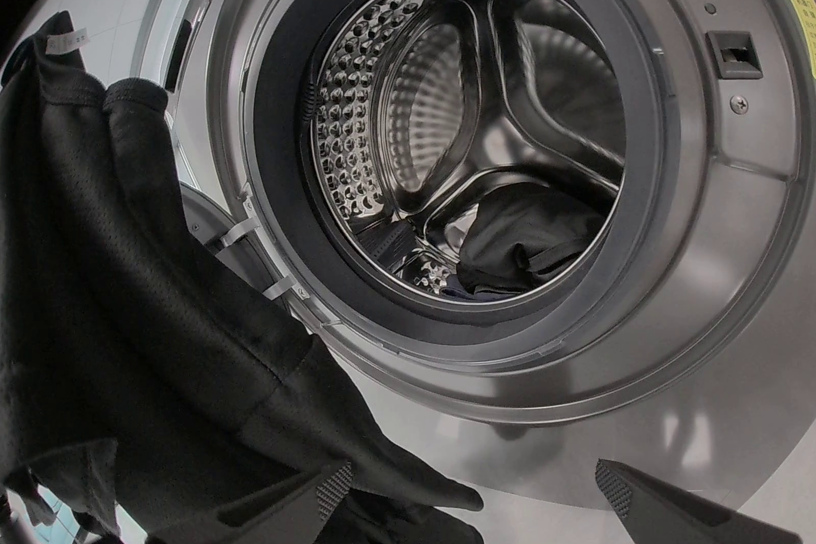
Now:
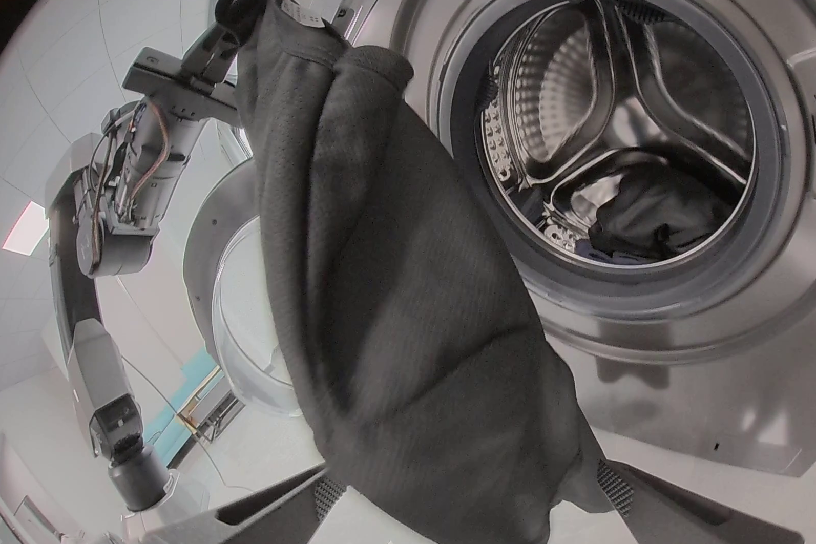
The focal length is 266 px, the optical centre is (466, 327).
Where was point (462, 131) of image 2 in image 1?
[276, 152]
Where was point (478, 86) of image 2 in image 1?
[296, 95]
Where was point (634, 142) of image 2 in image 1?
[507, 163]
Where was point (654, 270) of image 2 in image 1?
[516, 304]
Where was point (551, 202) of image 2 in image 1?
[425, 235]
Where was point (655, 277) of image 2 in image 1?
[515, 314]
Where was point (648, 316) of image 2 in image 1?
[503, 367]
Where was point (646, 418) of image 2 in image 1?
[538, 477]
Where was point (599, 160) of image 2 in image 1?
[468, 184]
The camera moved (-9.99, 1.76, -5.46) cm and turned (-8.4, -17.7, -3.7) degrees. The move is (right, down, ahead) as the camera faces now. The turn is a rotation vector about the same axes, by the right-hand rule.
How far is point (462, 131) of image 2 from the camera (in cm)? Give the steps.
Same point in image 1: (276, 152)
Lens distortion: too large to triangulate
Estimated depth ≈ 25.7 cm
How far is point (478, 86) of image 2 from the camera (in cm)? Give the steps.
Same point in image 1: (296, 95)
Lens distortion: too large to triangulate
Estimated depth ≈ 22.0 cm
